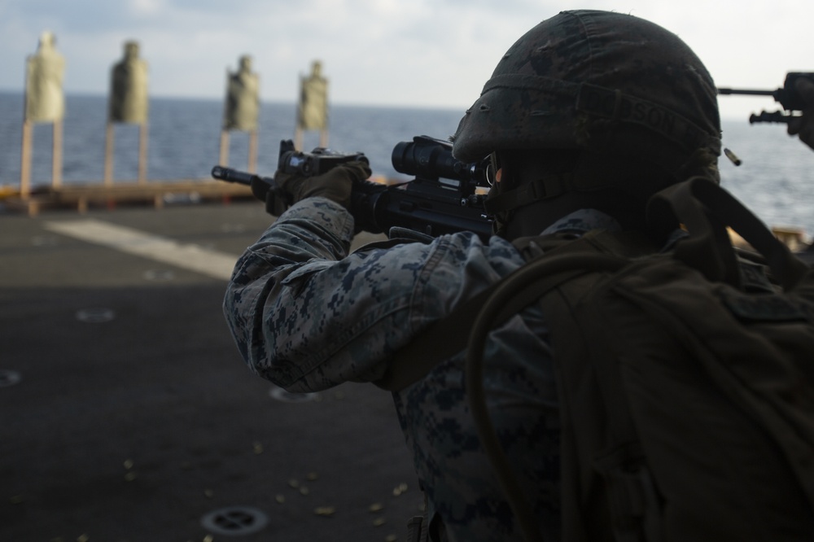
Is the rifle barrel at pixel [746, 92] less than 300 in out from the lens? Yes.
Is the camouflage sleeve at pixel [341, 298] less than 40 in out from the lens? No.
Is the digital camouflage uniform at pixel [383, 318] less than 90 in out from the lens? Yes.
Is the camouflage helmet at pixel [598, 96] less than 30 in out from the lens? No.
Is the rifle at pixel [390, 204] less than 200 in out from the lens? Yes.
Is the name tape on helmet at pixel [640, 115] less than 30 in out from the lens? No.
